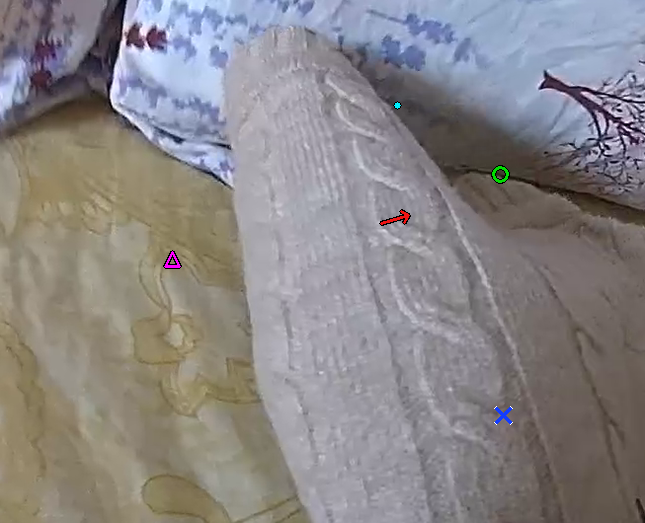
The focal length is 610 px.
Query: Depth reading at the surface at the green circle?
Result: roughly 0.25 m
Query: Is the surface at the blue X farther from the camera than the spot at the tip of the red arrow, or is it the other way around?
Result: the spot at the tip of the red arrow
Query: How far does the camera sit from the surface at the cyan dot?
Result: roughly 0.21 m
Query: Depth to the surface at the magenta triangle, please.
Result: roughly 0.18 m
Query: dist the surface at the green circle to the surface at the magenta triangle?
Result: roughly 0.14 m
